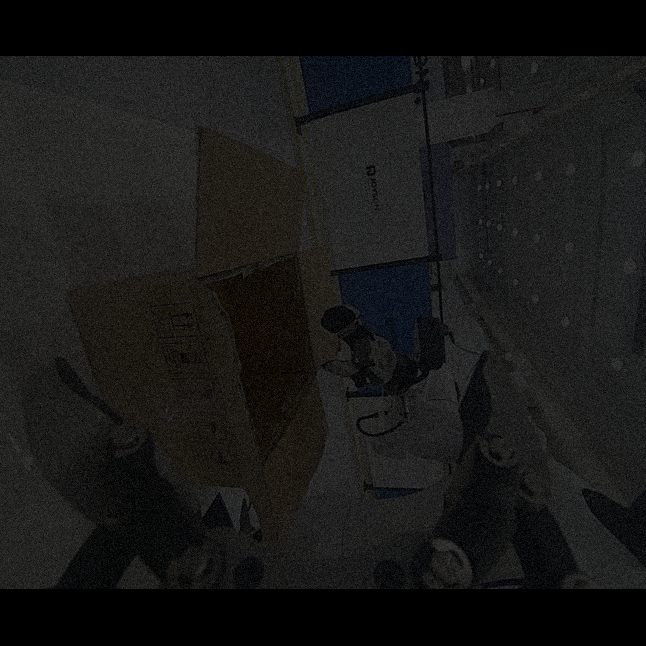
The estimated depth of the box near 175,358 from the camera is 0.32 m.
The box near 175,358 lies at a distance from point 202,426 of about 0.08 m.
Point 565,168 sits 5.57 m from the camera.
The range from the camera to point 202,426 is 0.33 m.
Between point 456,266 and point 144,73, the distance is 7.52 m.
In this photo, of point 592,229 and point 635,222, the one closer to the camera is point 635,222.
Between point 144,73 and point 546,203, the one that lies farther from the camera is point 546,203.
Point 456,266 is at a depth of 7.77 m.
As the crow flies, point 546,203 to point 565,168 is 0.69 m.
